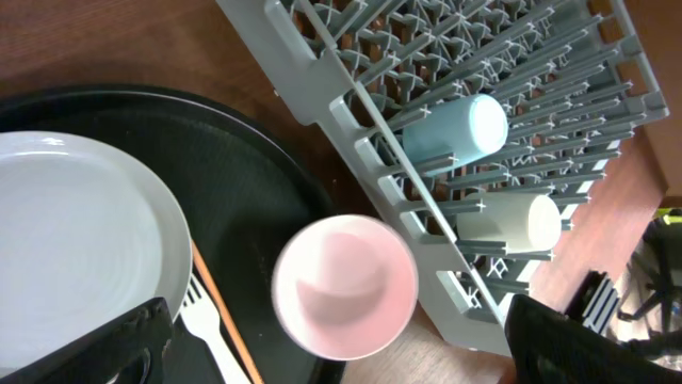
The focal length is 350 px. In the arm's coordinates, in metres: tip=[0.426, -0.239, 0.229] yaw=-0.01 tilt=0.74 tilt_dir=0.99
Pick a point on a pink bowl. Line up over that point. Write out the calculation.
Pink bowl: at (344, 277)
Spot straight below the gripper: (221, 265)
Gap right in the image ≈ 0.099 m
Gap up in the image ≈ -0.009 m
Image right, in the arm's axes = (cos(yaw), sin(yaw)) = (cos(-0.01), sin(-0.01)) = (1.000, -0.010)
Image up, in the arm's axes = (-sin(yaw), cos(yaw)) = (0.010, 1.000)
Move = gap right × image right + gap up × image up = 0.099 × (1.000, -0.010) + (-0.009) × (0.010, 1.000) = (0.099, -0.010) m
Target = tip + move = (0.426, -0.239) + (0.099, -0.010) = (0.525, -0.249) m
Distance to move = √(0.099² + (-0.010)²) = 0.100 m
Already lined up (within 0.02 m)? 0.100 ≥ 0.02, so no
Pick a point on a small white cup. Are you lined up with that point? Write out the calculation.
Small white cup: at (517, 220)
Spot straight below the gripper: (221, 265)
Gap right in the image ≈ 0.268 m
Gap up in the image ≈ 0.045 m
Image right, in the arm's axes = (cos(yaw), sin(yaw)) = (cos(-0.01), sin(-0.01)) = (1.000, -0.010)
Image up, in the arm's axes = (-sin(yaw), cos(yaw)) = (0.010, 1.000)
Move = gap right × image right + gap up × image up = 0.268 × (1.000, -0.010) + 0.045 × (0.010, 1.000) = (0.268, 0.042) m
Target = tip + move = (0.426, -0.239) + (0.268, 0.042) = (0.694, -0.197) m
Distance to move = √(0.268² + 0.042²) = 0.271 m
Lined up (within 0.02 m)? 0.271 ≥ 0.02, so no
